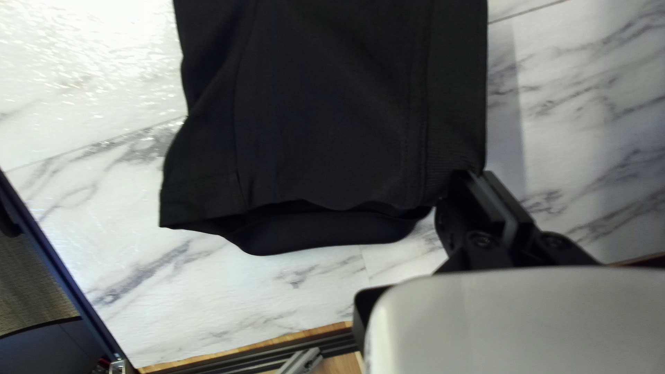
Input: What's the depth to pixel (599, 287) (cm)?
Output: 7.3
Input: What's the depth to pixel (157, 213) (cm)?
Output: 36.5
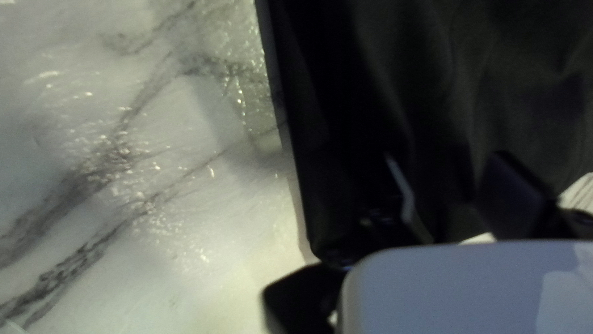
Input: What's the depth to the shirt at (525, 80) (cm)?
Output: 19.6
Input: What's the depth to pixel (518, 253) (cm)?
Output: 8.0
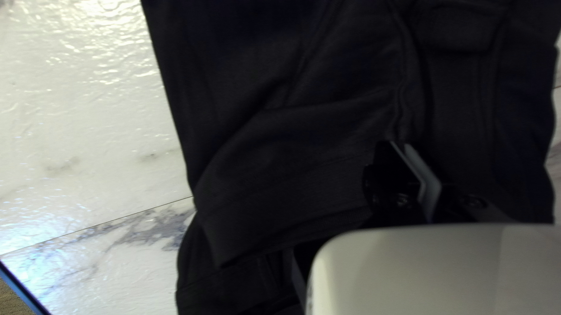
Input: What's the depth to pixel (256, 124) (cm)?
Output: 18.9
Input: What's the depth to pixel (484, 185) (cm)?
Output: 20.2
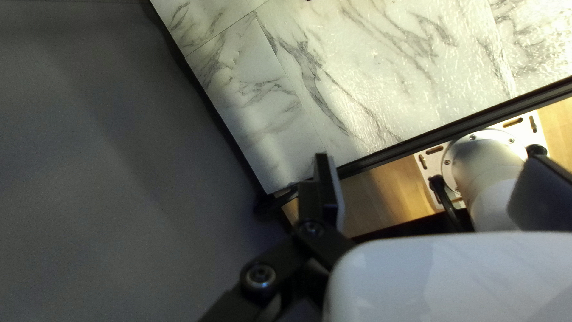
Input: What's the depth to the wooden ledge at (382, 199) (cm)?
Output: 62.7
Input: What's the depth to pixel (436, 26) (cm)?
Output: 47.9
